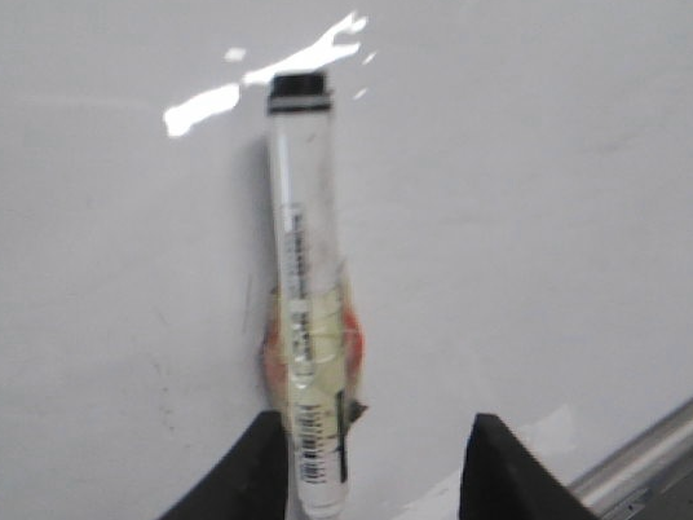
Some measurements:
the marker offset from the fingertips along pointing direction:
0.051 m.
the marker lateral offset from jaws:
Left: 0.015 m.
